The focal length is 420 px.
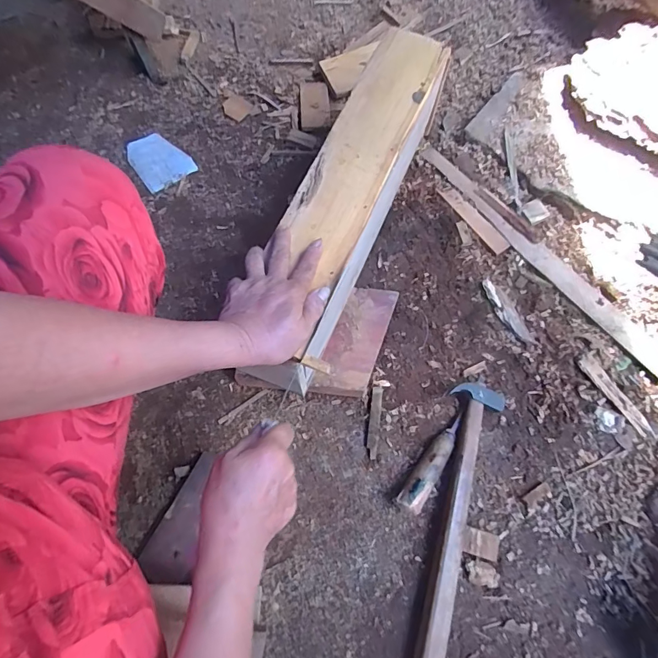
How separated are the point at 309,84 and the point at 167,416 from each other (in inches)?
26.83

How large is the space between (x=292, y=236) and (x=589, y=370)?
48.9cm

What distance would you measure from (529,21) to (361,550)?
111.9 cm

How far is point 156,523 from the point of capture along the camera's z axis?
0.548m

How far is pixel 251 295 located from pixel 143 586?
0.806ft

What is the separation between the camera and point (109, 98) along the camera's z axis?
0.814m

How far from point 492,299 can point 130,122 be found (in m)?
0.729

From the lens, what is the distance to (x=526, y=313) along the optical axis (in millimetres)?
681

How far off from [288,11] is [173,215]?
560 millimetres

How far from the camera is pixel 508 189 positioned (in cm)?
74.6

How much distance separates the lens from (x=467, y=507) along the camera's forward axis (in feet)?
1.815

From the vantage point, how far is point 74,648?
8.40 inches

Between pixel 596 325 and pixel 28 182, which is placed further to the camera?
pixel 596 325

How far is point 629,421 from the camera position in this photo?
610 millimetres

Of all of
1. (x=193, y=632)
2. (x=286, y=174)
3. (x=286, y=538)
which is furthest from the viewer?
(x=286, y=174)

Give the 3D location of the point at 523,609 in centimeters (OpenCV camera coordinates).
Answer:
(24.4, 35.3, 53.2)

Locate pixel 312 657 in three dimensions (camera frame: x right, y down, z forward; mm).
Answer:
(-20, 395, 509)

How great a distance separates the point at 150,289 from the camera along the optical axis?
362mm

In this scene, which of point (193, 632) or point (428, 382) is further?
point (428, 382)

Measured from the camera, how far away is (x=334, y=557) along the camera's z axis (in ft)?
1.801

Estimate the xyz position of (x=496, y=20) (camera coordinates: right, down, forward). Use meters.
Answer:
(0.370, -0.683, 0.937)

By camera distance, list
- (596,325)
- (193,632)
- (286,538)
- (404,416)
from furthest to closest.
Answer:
(596,325) > (404,416) > (286,538) > (193,632)

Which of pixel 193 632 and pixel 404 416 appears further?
pixel 404 416
